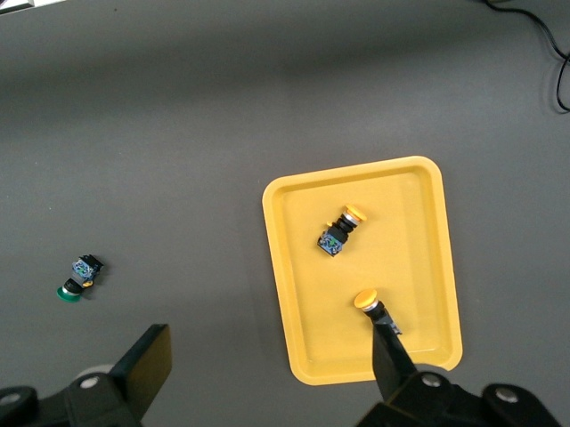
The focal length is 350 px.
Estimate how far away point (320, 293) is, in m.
0.56
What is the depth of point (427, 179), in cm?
50.8
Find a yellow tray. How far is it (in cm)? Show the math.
Pixel: (396, 253)
Edges: (276, 283), (451, 260)
Size in the image = sqrt((451 - 276)^2 + (283 - 260)^2) = 177 px
Real size: about 26.5 cm
Depth = focal length * real size / size in the image = 350 * 26.5 / 177 = 52.4 cm
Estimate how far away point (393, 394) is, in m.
0.11
